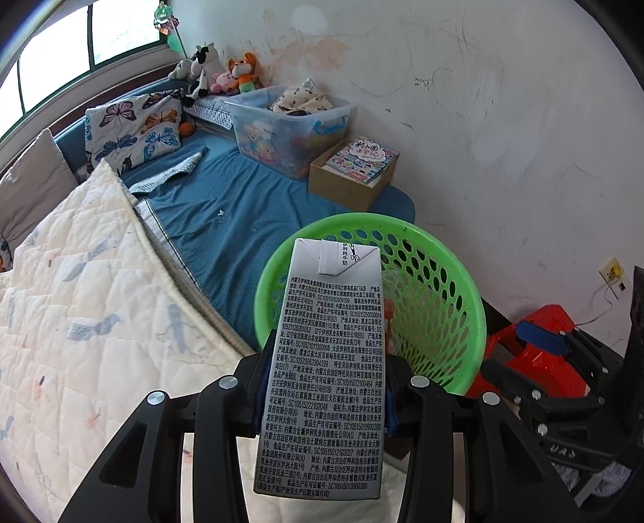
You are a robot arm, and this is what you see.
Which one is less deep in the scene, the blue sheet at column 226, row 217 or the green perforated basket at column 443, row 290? the green perforated basket
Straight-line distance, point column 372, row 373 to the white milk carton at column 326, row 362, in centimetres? 1.6 centimetres
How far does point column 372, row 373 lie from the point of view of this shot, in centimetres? 7.9 centimetres
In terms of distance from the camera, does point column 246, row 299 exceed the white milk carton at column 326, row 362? yes
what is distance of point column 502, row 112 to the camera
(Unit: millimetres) 439 millimetres
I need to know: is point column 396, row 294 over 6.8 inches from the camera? yes
